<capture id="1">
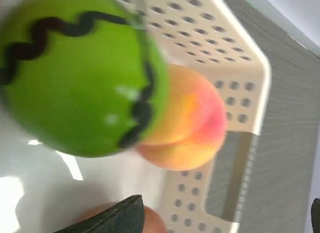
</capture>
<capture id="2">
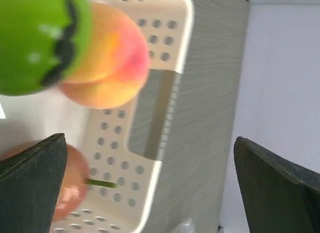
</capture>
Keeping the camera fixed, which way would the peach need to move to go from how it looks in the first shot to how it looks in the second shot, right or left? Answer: left
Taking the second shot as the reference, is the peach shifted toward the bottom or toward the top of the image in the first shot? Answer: toward the bottom
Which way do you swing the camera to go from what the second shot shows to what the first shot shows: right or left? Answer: left
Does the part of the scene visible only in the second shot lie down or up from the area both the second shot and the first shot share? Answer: down
